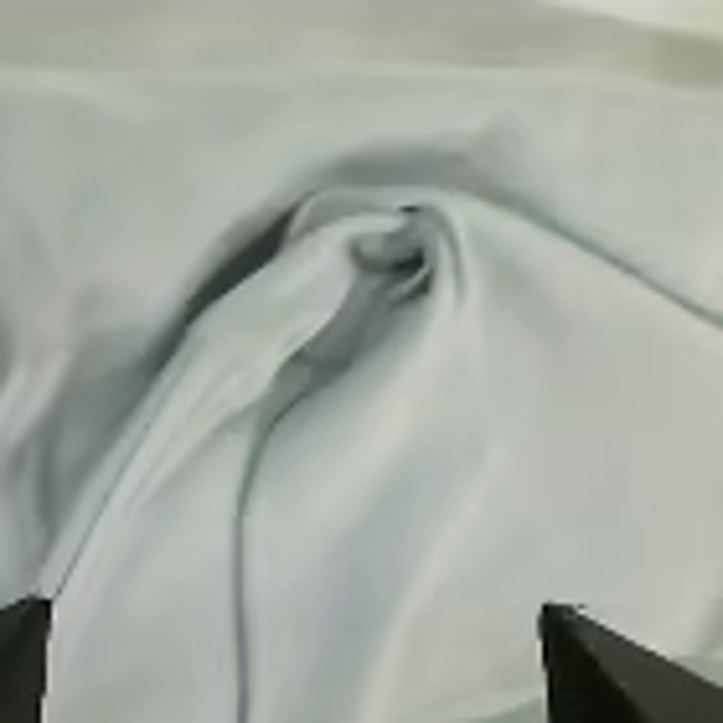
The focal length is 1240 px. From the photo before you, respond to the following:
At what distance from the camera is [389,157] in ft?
0.872

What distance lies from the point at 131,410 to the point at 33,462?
0.074 feet

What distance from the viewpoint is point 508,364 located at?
12.29 inches

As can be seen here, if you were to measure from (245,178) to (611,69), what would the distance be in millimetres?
94

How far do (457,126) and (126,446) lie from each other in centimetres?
9.8

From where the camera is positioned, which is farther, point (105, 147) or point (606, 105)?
point (606, 105)

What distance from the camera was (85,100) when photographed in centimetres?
22.3

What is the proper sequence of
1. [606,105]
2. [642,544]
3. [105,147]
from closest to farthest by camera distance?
[105,147] → [606,105] → [642,544]

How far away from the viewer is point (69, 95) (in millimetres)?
221

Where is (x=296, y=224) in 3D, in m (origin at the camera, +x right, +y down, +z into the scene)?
(-0.013, -0.028, 0.258)

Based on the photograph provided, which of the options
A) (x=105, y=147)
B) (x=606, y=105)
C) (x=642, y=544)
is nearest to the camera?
(x=105, y=147)

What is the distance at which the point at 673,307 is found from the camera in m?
0.335

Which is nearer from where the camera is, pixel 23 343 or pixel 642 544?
pixel 23 343

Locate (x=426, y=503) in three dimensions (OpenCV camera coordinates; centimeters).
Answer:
(1.6, 3.6, 31.5)

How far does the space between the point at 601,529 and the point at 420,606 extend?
6.4cm

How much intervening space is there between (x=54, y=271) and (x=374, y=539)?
0.385 ft

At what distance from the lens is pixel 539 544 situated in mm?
349

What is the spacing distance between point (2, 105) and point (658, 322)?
0.188 metres

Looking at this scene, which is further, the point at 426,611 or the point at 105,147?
the point at 426,611

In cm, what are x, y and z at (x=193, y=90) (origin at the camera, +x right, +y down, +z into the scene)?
(-3.1, -5.1, 23.5)

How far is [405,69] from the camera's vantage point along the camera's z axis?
0.258 meters

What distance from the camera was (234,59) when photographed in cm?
23.7

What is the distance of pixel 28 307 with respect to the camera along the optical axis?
232 millimetres
